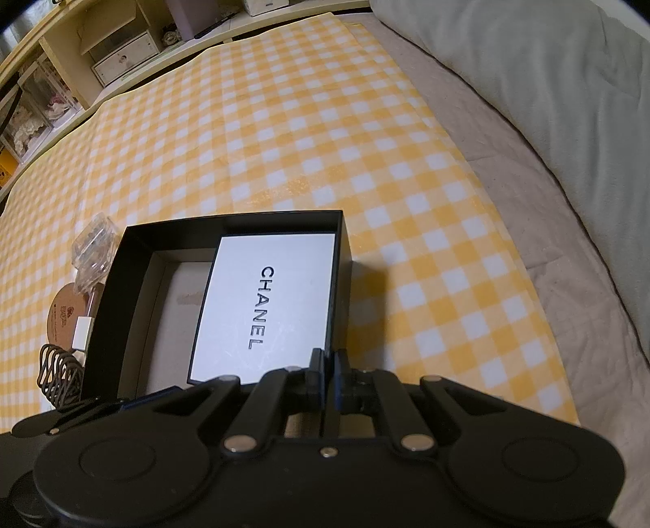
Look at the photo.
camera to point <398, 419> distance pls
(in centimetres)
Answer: 6.3 centimetres
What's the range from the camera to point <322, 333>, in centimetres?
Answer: 17.7 centimetres
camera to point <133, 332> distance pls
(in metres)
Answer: 0.232 metres
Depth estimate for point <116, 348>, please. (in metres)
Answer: 0.210 metres
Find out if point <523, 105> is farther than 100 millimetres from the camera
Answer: yes
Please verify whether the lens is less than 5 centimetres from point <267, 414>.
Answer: no
